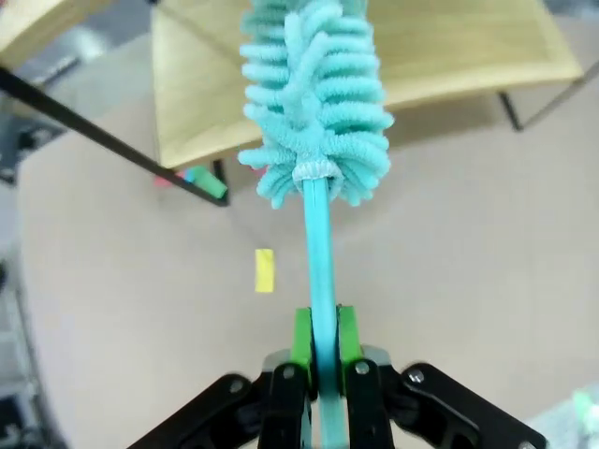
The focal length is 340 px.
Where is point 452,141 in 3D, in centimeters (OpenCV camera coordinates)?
(18.9, -11.2, 39.1)

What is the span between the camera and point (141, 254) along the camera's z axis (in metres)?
0.416

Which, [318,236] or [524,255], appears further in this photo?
[524,255]

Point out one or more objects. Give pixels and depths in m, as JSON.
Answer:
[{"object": "teal fluffy duster", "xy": [317, 104], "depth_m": 0.121}]

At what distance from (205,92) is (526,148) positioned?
1.311 feet

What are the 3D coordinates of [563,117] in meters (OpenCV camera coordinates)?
(0.386, -0.167, 0.376)

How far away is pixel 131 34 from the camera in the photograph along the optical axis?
60.42 inches

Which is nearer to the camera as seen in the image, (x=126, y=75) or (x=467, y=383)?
(x=467, y=383)

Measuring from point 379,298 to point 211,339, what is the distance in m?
0.209

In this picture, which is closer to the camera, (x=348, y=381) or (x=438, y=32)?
(x=348, y=381)

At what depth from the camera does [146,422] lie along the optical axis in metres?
0.393

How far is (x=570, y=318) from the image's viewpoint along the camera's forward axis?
352 millimetres

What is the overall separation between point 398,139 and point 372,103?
292 millimetres

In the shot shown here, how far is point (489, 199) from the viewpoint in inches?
14.93

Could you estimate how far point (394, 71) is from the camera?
0.241 meters

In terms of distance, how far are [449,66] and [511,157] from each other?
0.702ft

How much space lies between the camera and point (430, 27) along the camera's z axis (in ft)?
0.793

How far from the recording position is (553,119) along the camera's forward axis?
0.378 metres
